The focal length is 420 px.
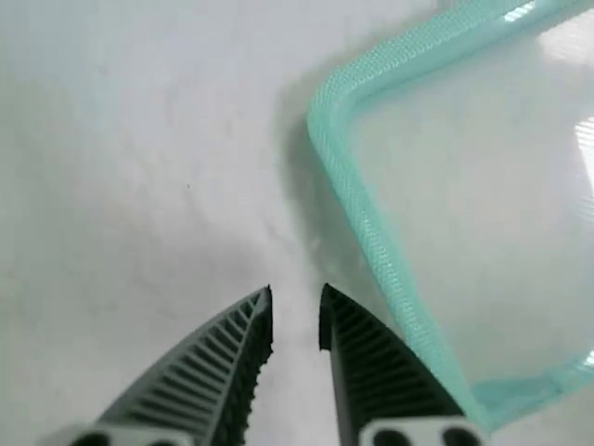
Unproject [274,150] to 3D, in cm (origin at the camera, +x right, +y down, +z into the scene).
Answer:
(-0.9, -2.9, 16.5)

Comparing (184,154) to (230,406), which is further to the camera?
(184,154)

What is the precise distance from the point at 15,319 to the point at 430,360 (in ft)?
0.530

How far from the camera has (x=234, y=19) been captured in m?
0.169

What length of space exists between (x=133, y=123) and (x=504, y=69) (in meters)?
0.146

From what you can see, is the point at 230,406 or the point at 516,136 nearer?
the point at 230,406

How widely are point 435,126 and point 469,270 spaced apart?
0.056 meters

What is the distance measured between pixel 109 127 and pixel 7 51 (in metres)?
0.058

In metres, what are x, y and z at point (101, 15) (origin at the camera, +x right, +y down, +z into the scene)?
(-0.081, -0.086, 0.174)

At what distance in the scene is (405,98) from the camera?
16.1 centimetres

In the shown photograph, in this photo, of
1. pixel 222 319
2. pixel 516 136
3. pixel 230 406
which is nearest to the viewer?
pixel 230 406

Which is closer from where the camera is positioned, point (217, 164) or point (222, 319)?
point (222, 319)

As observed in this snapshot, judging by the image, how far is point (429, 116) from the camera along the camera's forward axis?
160mm

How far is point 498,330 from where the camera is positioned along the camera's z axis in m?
0.159

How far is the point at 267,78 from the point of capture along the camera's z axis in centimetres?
16.6

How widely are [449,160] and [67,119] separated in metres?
0.153

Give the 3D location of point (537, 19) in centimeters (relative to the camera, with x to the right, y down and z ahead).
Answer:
(9.0, -7.7, 15.8)

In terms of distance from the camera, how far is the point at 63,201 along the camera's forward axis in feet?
0.560

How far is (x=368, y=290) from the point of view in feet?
0.531

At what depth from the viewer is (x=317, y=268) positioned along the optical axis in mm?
163

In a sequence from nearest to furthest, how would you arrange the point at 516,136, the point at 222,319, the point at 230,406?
1. the point at 230,406
2. the point at 222,319
3. the point at 516,136

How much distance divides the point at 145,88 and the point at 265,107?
0.164ft

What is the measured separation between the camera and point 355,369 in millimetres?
95
